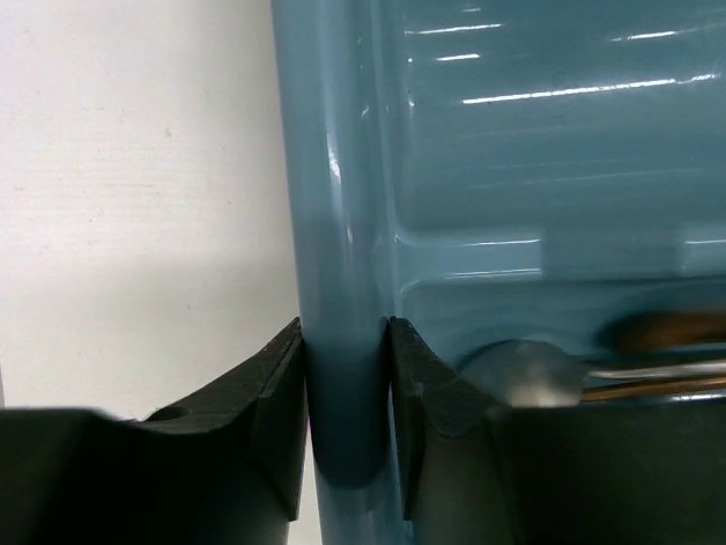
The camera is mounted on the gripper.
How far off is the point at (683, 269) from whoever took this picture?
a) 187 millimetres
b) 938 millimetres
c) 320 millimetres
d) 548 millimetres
a) 187 millimetres
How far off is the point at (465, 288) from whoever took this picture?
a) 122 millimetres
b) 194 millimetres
b) 194 millimetres
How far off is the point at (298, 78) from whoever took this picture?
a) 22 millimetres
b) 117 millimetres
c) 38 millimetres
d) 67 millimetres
b) 117 millimetres
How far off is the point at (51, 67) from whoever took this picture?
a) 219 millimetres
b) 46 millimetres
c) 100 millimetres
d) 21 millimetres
a) 219 millimetres
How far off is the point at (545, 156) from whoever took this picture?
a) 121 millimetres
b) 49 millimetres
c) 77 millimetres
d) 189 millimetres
d) 189 millimetres
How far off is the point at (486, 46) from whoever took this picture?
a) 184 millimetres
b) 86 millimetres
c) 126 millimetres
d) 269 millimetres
a) 184 millimetres
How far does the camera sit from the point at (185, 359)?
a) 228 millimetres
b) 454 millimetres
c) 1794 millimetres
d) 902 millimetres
a) 228 millimetres
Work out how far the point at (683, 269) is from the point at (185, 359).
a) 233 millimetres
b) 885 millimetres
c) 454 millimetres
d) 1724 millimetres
a) 233 millimetres
